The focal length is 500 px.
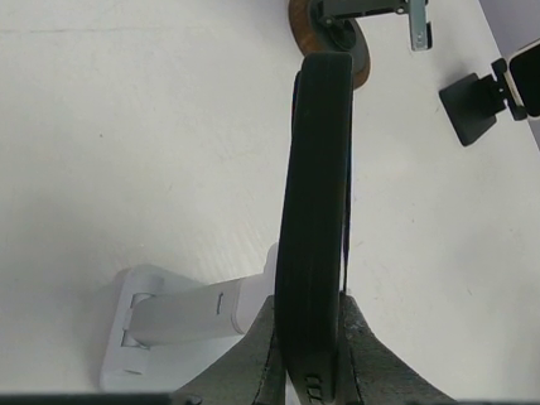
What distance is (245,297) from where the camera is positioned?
0.175 m

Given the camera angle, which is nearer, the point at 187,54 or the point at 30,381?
the point at 30,381

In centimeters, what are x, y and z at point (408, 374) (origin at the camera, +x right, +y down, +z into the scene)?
(2.4, 3.0, 8.3)

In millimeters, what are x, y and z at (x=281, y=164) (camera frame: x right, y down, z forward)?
(9, -25, 344)

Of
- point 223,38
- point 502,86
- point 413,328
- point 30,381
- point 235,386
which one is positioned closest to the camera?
point 235,386

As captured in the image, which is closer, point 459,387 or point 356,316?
point 356,316

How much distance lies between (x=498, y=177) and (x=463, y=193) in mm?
113

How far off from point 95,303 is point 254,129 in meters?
0.158

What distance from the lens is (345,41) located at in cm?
42.2

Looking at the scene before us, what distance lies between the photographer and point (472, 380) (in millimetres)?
417

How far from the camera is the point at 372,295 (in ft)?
1.187

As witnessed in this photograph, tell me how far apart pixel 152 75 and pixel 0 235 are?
0.126 m

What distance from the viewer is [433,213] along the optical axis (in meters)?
0.460

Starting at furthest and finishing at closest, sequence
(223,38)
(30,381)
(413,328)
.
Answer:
1. (413,328)
2. (223,38)
3. (30,381)

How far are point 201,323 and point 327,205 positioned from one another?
0.111 m

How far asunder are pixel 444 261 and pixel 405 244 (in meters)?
0.061

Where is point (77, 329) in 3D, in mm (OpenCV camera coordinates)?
(-85, 57, 222)

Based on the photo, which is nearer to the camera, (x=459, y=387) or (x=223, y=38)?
(x=223, y=38)

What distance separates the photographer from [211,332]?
18.8cm

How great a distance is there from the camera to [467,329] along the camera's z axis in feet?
1.432

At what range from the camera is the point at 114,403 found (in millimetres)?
34

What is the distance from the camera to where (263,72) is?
36.2 cm
